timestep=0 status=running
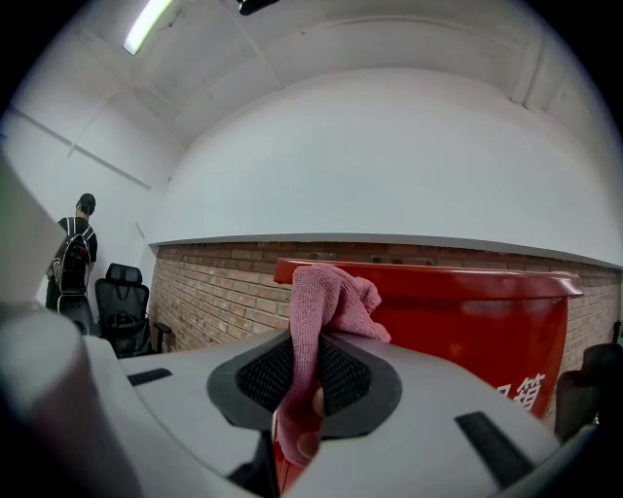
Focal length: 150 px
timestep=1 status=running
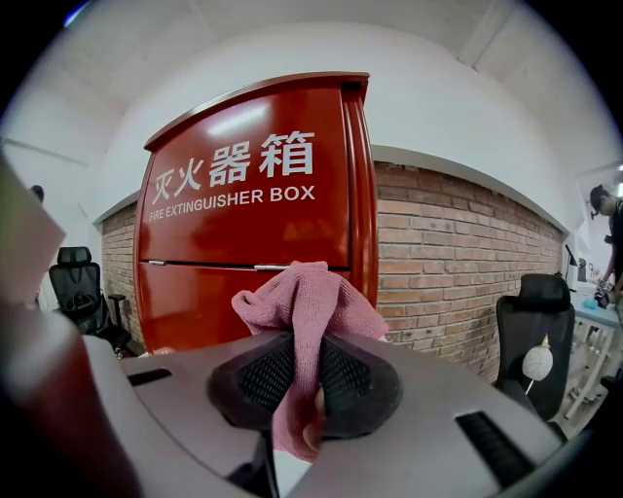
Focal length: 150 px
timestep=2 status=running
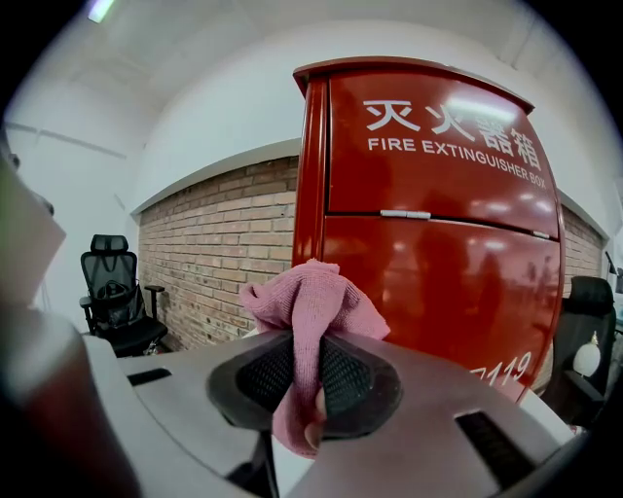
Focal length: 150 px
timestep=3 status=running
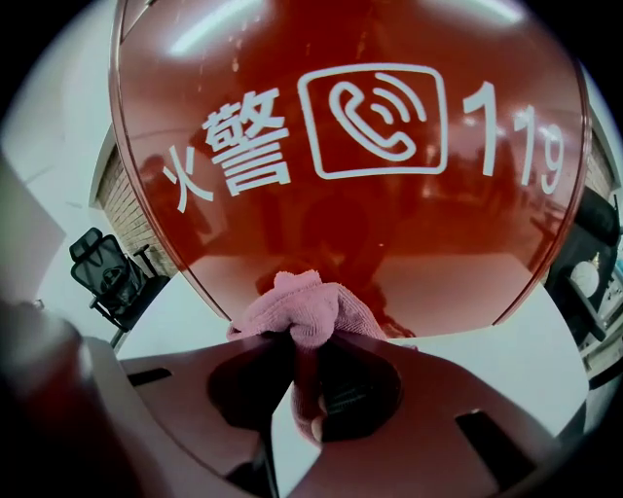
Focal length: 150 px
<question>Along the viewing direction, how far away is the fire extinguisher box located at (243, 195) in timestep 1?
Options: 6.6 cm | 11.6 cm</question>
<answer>11.6 cm</answer>
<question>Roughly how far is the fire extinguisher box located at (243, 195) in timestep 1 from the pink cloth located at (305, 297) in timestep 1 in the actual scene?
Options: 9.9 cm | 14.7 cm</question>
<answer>9.9 cm</answer>
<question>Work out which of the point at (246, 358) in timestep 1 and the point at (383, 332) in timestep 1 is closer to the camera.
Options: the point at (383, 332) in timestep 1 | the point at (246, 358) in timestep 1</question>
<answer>the point at (246, 358) in timestep 1</answer>
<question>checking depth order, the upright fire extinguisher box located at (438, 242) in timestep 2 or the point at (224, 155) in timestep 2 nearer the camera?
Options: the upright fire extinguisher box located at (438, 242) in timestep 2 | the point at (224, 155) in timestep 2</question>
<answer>the upright fire extinguisher box located at (438, 242) in timestep 2</answer>
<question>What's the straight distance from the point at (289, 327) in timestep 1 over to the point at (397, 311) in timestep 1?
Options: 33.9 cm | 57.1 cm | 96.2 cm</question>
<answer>57.1 cm</answer>
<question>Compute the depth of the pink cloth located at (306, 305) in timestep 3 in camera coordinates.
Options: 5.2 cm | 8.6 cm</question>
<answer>8.6 cm</answer>
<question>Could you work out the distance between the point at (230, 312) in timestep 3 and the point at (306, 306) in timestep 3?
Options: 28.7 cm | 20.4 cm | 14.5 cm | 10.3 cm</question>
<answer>10.3 cm</answer>
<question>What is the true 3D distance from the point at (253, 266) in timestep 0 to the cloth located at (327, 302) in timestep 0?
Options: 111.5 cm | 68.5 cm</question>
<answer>68.5 cm</answer>
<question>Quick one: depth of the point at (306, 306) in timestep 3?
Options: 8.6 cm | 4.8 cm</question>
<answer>8.6 cm</answer>
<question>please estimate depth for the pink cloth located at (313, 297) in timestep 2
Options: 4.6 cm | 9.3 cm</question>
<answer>9.3 cm</answer>
